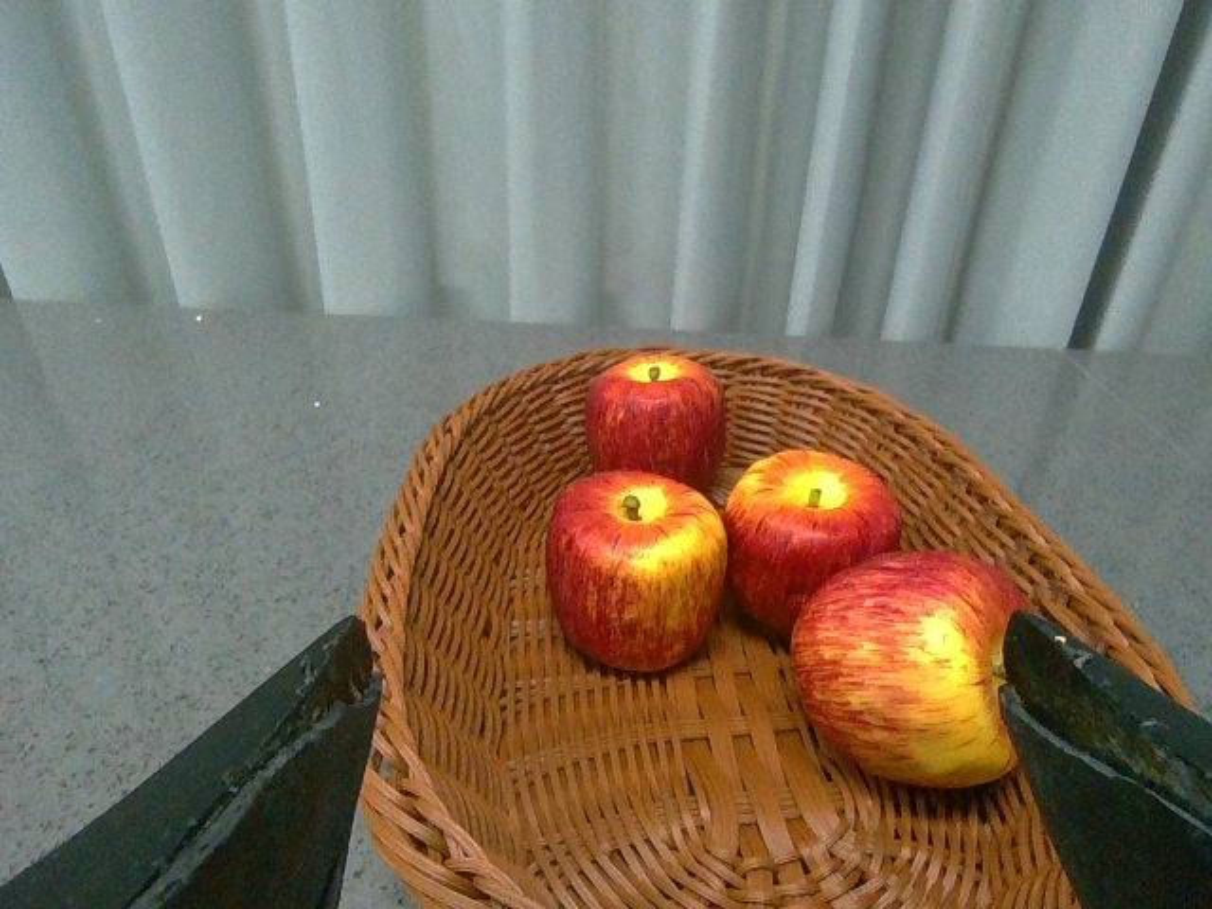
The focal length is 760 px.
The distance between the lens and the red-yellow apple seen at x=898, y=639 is 9 inches.
